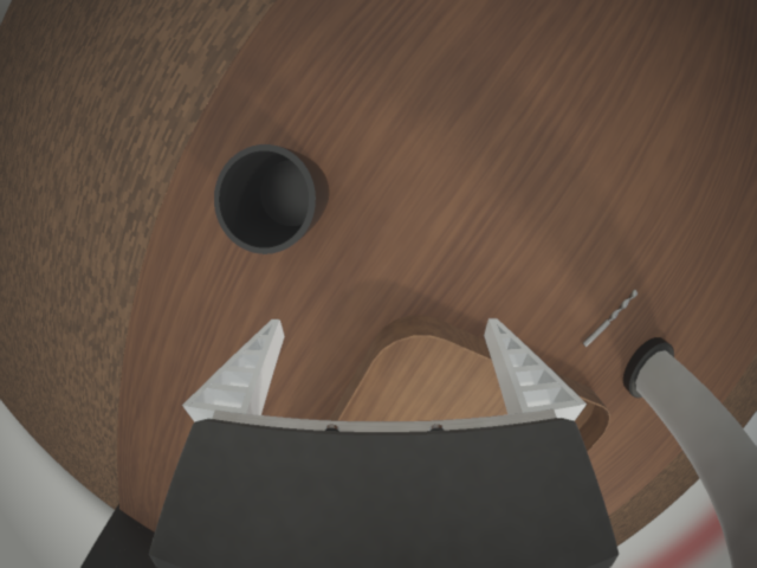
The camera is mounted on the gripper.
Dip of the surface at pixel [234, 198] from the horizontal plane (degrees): 89
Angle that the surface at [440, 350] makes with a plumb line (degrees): 90
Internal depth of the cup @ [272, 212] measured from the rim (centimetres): 7
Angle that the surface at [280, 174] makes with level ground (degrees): 0
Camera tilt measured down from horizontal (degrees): 71
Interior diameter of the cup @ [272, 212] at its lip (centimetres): 7
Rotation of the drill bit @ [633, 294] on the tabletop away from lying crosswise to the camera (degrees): 46
